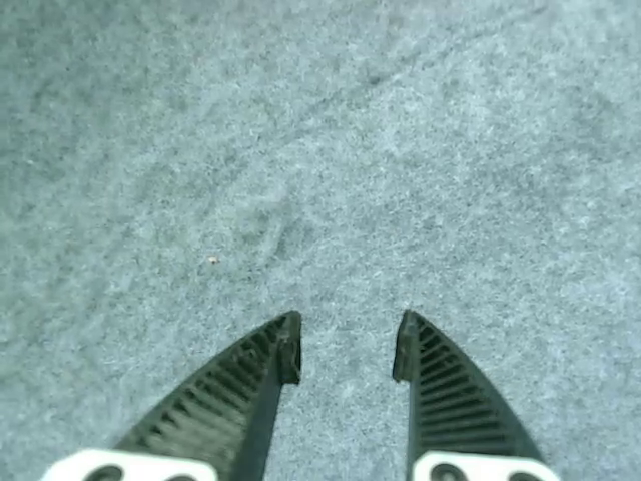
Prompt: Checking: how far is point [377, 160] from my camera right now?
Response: 18.6 centimetres.

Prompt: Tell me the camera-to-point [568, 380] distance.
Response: 17.6 centimetres.

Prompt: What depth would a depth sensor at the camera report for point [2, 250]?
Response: 19.7 centimetres.

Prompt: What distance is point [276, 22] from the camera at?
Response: 19.5 centimetres.

